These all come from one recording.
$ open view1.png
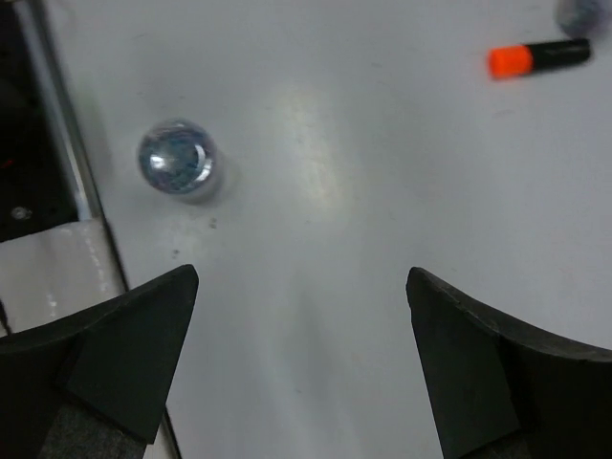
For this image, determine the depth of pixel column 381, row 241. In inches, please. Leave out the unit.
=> 13.5
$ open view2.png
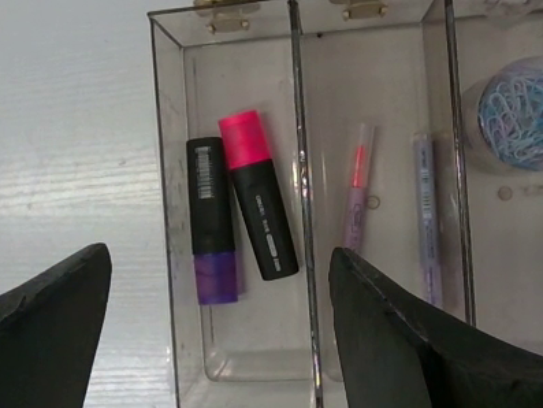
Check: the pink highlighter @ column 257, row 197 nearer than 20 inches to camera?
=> yes
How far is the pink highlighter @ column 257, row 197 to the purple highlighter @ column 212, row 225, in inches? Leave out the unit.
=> 1.3
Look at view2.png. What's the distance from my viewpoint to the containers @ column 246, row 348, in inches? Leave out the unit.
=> 13.9
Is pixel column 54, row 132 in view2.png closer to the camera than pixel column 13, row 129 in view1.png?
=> no
